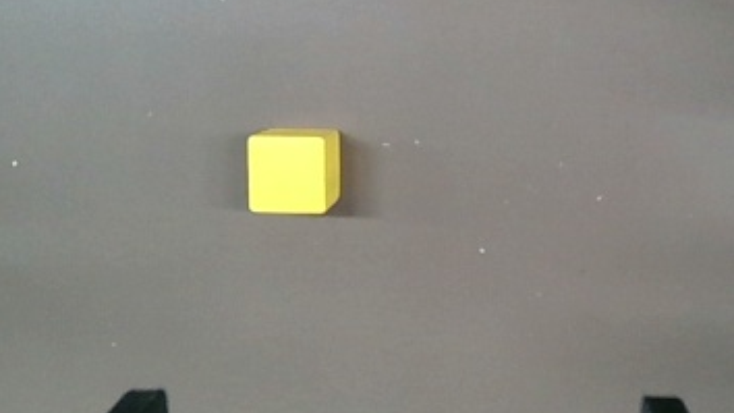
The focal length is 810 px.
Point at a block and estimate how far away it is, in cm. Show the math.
Pixel: (297, 169)
Edge pixels: (247, 172), (343, 172)
Apparent size = 343 − 247 = 96 px
Physical size ≈ 6.2 cm
Distance = focal length × physical size ÷ apparent size = 810 × 6.2 ÷ 96 = 52.3 cm
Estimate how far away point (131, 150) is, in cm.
56.3
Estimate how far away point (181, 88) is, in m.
0.56
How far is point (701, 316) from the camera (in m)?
0.56
